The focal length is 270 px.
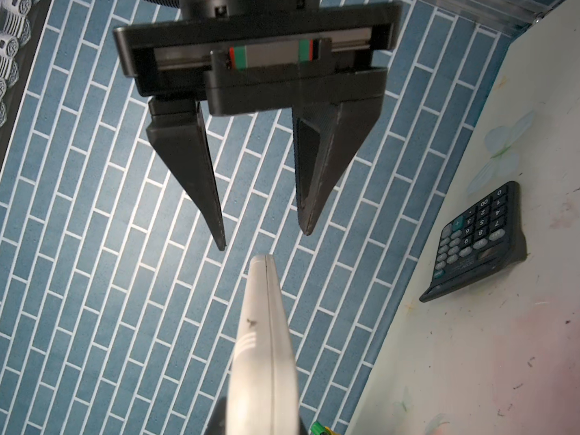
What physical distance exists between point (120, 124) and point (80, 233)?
0.742 ft

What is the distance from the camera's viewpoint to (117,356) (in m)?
0.51

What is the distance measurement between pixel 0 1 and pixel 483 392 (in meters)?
0.98

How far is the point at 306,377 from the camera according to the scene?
54.5cm

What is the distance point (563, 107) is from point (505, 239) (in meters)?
0.17

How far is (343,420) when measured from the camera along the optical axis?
548mm

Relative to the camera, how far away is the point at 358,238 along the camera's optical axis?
0.56m

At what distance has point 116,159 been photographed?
527mm

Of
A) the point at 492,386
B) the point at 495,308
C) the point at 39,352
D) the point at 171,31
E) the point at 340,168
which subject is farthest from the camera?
the point at 39,352

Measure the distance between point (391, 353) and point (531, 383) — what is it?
234mm

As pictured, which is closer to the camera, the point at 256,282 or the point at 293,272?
the point at 256,282

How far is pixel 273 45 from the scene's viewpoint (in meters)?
0.10

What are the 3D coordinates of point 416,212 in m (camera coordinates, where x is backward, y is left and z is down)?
(-0.575, -0.240, -0.004)

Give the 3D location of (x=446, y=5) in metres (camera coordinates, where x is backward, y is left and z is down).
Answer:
(-0.586, -0.275, -0.353)

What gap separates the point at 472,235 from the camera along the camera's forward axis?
397 mm

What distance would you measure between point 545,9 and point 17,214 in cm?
103.2

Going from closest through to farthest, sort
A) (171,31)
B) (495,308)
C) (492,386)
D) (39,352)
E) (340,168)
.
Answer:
(171,31)
(340,168)
(492,386)
(495,308)
(39,352)

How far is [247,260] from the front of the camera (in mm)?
543

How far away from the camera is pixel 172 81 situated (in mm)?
107

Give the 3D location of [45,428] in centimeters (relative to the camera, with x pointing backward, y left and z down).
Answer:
(-48.9, 53.8, 43.1)

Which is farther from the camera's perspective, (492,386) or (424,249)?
(424,249)

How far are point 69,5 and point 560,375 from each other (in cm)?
88.3
